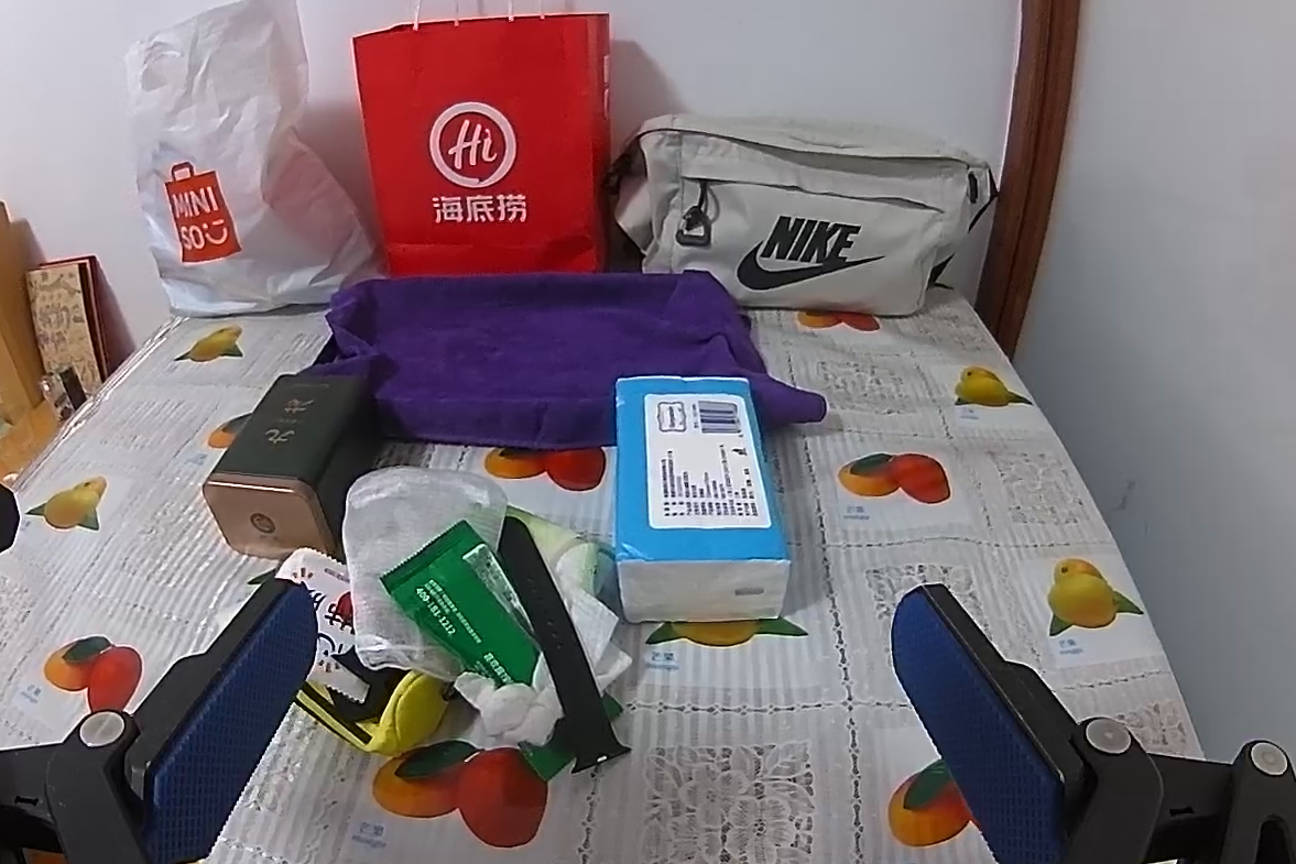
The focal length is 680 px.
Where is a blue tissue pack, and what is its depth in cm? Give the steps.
Pixel: (697, 491)
Opposite edges: (613, 500), (776, 500)
Size in the image = 776 - 613 = 163 px
True size ≈ 8.9 cm
Depth = focal length · true size / size in the image = 680 · 8.9 / 163 = 37.1 cm
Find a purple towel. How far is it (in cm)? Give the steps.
Pixel: (526, 359)
Opposite edges: (310, 367), (762, 358)
Size in the image = √((762 - 310)² + (367 - 358)²) = 452 px
True size ≈ 36.7 cm
Depth = focal length · true size / size in the image = 680 · 36.7 / 452 = 55.2 cm
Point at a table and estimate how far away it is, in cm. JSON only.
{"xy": [978, 436], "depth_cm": 48.6}
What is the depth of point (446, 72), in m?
0.57
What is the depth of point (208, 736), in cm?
6.8
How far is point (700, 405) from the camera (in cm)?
42.5
